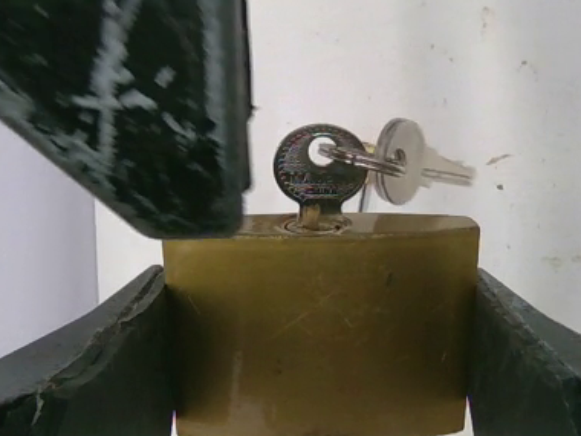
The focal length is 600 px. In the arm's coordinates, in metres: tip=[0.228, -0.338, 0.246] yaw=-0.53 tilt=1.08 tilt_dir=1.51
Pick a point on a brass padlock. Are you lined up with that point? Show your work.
Brass padlock: pixel (323, 317)
Where the gripper would land if lowered straight down: (326, 280)
Error right in the picture ≈ 0.016 m
Error up in the picture ≈ -0.005 m
Picture right, in the arm's axes = (cos(yaw), sin(yaw)) = (cos(-0.53), sin(-0.53)) = (0.863, -0.506)
Picture up, in the arm's axes = (-sin(yaw), cos(yaw)) = (0.506, 0.863)
Move = error right × picture right + error up × picture up = 0.016 × (0.863, -0.506) + (-0.005) × (0.506, 0.863) = (0.011, -0.012) m
Goal = tip + move = (0.228, -0.338) + (0.011, -0.012) = (0.239, -0.350) m
Distance to move = √(0.011² + (-0.012)²) = 0.016 m
Lined up (within 0.02 m)? 0.016 < 0.02, so yes
